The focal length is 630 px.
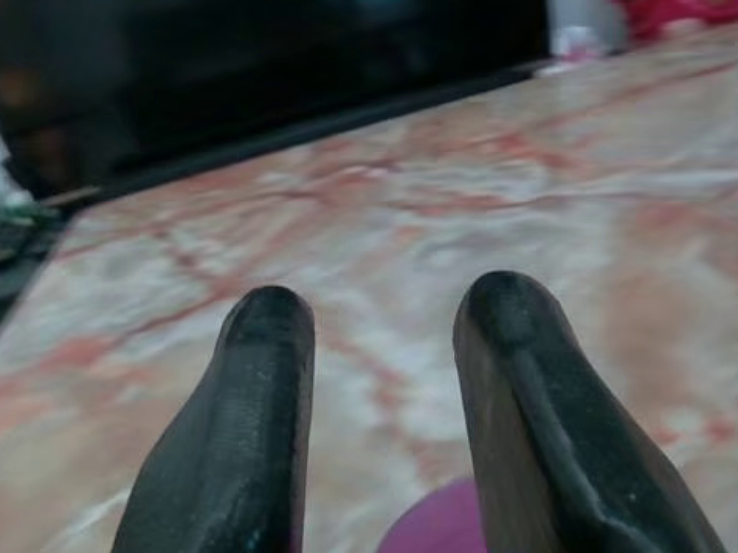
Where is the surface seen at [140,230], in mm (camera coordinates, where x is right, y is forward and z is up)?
(-250, 679, 51)

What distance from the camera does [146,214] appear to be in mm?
720

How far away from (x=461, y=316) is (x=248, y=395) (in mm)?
44

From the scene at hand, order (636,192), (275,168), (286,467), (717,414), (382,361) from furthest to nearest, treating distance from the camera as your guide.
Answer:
(275,168)
(636,192)
(382,361)
(717,414)
(286,467)

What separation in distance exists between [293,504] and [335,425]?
0.276 metres

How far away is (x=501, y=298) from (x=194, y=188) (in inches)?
28.35

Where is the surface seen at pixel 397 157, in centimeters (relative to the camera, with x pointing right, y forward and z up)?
(3.0, 66.7, 12.6)

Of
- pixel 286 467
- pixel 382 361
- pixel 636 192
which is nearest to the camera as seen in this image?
pixel 286 467

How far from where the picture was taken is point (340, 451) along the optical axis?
1.031ft

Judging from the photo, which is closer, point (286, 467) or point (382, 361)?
point (286, 467)

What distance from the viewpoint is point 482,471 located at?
93 mm

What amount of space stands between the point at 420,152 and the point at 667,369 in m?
0.405

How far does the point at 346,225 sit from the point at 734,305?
302mm

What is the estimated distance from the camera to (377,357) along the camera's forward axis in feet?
1.225

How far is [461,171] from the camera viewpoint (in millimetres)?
587

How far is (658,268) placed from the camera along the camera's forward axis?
0.382m

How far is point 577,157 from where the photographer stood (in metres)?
0.551

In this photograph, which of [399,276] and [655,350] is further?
[399,276]

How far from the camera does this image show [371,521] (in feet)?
0.900

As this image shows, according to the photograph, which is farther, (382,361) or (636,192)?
(636,192)

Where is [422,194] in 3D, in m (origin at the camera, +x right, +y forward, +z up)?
(0.047, 0.561, 0.073)

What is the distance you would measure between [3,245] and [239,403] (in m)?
1.303

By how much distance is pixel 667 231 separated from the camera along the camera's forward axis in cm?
41.5
